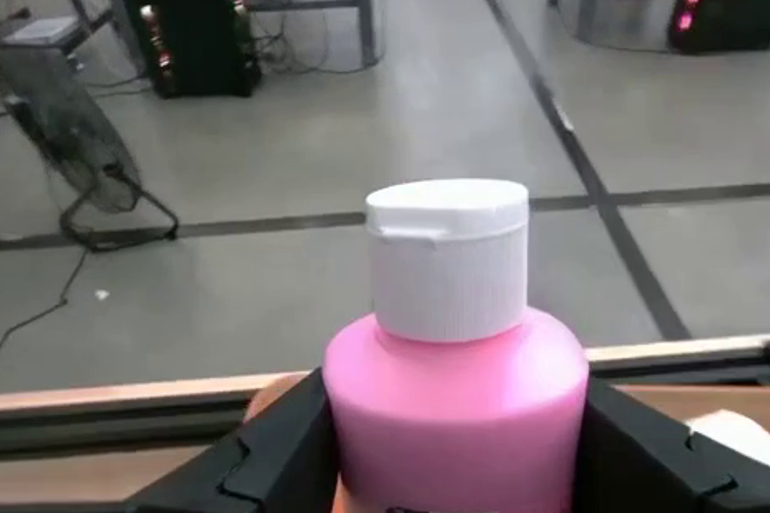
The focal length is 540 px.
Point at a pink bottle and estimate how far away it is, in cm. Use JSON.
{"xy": [453, 438], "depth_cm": 8.0}
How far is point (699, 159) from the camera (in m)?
2.045
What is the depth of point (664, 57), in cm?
274.2
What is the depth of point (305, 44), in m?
2.777
